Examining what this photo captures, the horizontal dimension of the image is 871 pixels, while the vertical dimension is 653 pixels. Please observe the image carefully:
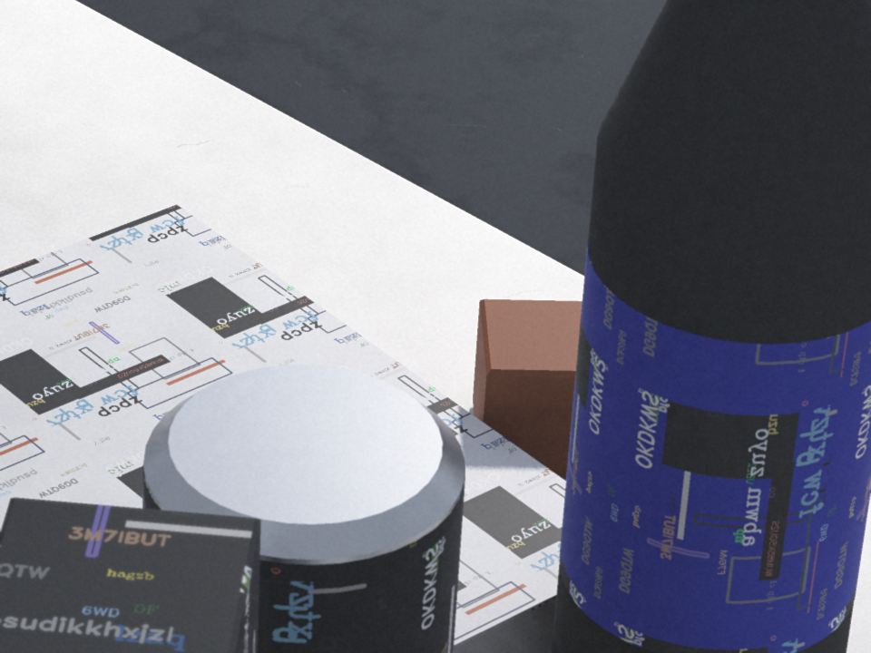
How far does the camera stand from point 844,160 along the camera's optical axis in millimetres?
623

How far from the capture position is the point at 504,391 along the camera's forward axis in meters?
0.778

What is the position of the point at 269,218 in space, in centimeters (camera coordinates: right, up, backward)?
(-4.2, 2.7, -88.1)

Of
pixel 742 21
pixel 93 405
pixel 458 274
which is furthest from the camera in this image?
pixel 458 274

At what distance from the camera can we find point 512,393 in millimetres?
779

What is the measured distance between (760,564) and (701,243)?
0.239 ft

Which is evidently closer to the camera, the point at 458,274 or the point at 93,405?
the point at 93,405

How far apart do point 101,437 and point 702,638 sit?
0.160 m

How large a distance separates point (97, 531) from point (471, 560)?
27.2cm

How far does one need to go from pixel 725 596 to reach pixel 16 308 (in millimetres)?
214

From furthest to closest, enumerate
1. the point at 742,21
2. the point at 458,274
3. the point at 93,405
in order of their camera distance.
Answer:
the point at 458,274, the point at 93,405, the point at 742,21

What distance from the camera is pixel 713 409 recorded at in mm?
645

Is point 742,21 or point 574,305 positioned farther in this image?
point 574,305

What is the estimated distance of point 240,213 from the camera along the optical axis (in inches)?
34.73

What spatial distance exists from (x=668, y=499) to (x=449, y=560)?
0.098 meters

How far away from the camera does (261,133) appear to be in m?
0.916

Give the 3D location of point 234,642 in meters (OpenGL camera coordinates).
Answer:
(-0.026, -0.041, -0.453)

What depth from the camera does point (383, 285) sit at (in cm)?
85.8

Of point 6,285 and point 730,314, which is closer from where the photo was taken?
point 730,314

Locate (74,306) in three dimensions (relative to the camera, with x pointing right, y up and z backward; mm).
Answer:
(-84, 5, -809)

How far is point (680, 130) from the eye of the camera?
0.625 m

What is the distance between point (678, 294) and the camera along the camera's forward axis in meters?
0.635

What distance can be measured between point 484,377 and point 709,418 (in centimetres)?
14.0
